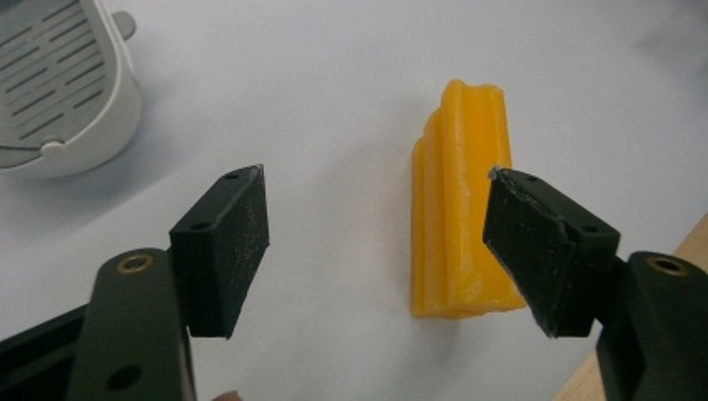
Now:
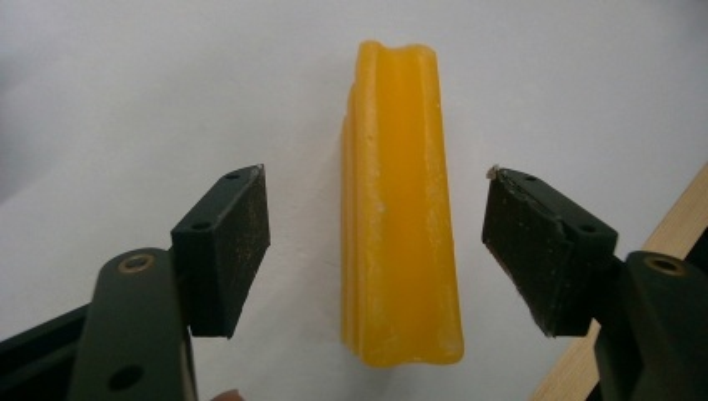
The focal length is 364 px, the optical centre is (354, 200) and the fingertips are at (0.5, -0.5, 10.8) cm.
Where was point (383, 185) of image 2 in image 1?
[469, 178]
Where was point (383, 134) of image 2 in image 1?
[467, 143]
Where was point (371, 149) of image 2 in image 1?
[460, 152]
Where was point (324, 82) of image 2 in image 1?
[399, 113]
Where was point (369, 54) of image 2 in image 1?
[456, 88]
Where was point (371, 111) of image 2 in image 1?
[458, 126]
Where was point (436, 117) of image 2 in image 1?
[505, 135]
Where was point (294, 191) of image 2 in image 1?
[374, 194]
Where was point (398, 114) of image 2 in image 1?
[477, 131]
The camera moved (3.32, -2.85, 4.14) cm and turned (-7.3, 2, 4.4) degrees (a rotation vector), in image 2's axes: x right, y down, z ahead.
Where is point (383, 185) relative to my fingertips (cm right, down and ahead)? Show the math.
Same point in image 1: (469, 178)
Lens distortion: small
Corrected for the turn = (469, 178) rotated by (7.3, -2, -4.4) degrees = (453, 123)
Shift in x = 453 − 383 = 70 px
Pixels from centre = 453 − 354 = 99 px
Depth = (focal length × move right − pixels from centre × move ahead) / shift = (364 × 3.32 − 99 × 4.14) / 70 = (1208.48 − 409.86) / 70 = 798.62 / 70 = 11.4 cm
Right of the camera = (x − centre x) × depth / focal length = (383 − 354) × 11.4 / 364 = 0.9 cm
Down from the camera = (y − centre y) × depth / focal length = (185 − 200) × 11.4 / 364 = -0.5 cm
From the fingertips = (right, down, depth) − fingertips = (0.9, -0.5, 11.4) − (0.5, -0.5, 10.8) = (0.4, 0.0, 0.6) cm
Between the fingers? maybe
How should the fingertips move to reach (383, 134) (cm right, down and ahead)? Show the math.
Same point in image 1: (467, 143)
Lens distortion: small
Corrected for the turn = (467, 143) rotated by (7.3, -2, -4.4) degrees = (450, 87)
Shift in x = 450 − 383 = 67 px
Pixels from centre = 450 − 354 = 96 px
Depth = (focal length × move right − pixels from centre × move ahead) / shift = (364 × 3.32 − 96 × 4.14) / 67 = (1208.48 − 397.44) / 67 = 811.04 / 67 = 12.1 cm
Right of the camera = (x − centre x) × depth / focal length = (383 − 354) × 12.1 / 364 = 1.0 cm
Down from the camera = (y − centre y) × depth / focal length = (134 − 200) × 12.1 / 364 = -2.2 cm
From the fingertips = (right, down, depth) − fingertips = (1.0, -2.2, 12.1) − (0.5, -0.5, 10.8) = (0.5, -1.7, 1.3) cm
Between the fingers? no
